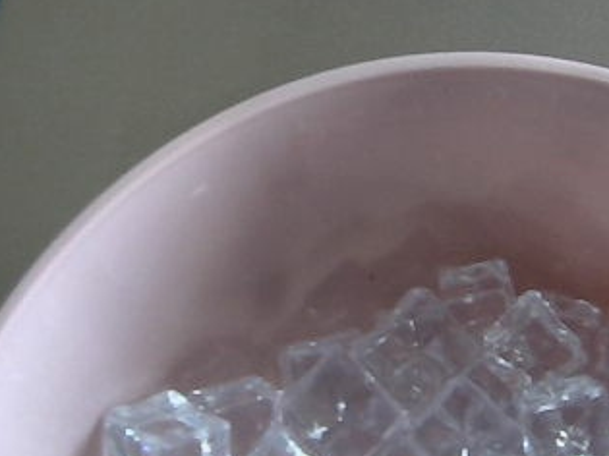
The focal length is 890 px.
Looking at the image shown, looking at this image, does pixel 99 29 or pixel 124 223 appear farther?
pixel 99 29

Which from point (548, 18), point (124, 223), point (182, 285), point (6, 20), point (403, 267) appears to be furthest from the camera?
point (6, 20)

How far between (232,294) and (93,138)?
3.43 inches

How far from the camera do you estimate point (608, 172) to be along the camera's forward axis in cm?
19.0

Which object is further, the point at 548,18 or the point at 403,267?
the point at 548,18

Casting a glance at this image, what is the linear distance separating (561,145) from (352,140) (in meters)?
0.04

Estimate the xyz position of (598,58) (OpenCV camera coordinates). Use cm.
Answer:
(9.0, -5.2, 26.6)

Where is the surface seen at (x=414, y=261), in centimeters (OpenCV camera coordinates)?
(2.9, 0.9, 23.5)

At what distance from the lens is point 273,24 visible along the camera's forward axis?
0.921 ft

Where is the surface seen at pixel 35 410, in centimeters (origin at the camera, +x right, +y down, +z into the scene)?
(-5.5, 3.7, 19.2)

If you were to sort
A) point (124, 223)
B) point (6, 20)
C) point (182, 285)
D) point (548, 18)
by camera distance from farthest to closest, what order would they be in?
point (6, 20)
point (548, 18)
point (182, 285)
point (124, 223)

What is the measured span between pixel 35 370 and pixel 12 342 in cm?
1.2

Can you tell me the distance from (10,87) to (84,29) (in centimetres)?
2.9

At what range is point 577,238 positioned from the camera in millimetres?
217

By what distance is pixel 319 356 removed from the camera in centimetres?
22.4

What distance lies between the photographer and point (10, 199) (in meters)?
0.28

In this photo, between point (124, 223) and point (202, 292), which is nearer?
point (124, 223)

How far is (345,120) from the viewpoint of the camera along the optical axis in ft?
0.61

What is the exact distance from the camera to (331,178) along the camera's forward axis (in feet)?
0.66

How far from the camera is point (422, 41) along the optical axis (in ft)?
0.90

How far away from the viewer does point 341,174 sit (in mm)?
201

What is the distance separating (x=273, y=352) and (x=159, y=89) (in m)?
0.10
